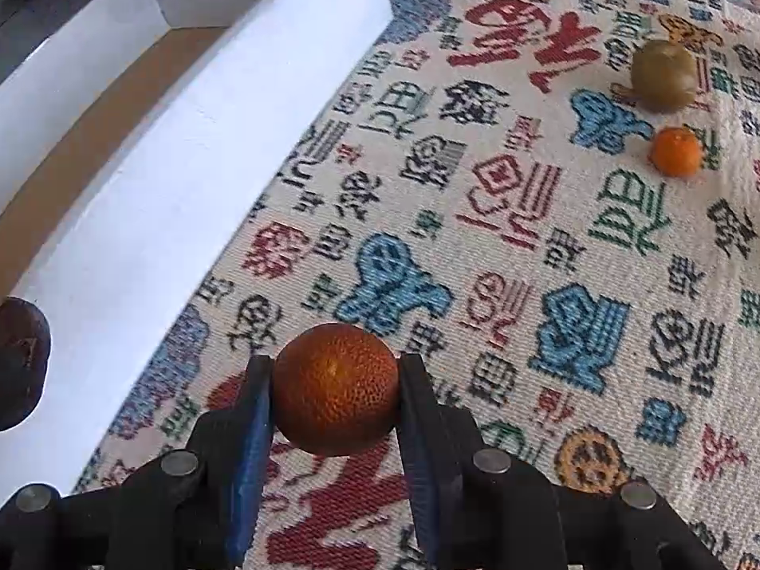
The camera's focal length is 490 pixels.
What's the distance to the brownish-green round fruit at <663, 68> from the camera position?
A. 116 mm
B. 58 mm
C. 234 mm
C.
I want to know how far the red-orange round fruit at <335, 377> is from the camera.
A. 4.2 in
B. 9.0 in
A.
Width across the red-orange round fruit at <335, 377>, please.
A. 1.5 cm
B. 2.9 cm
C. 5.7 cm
B.
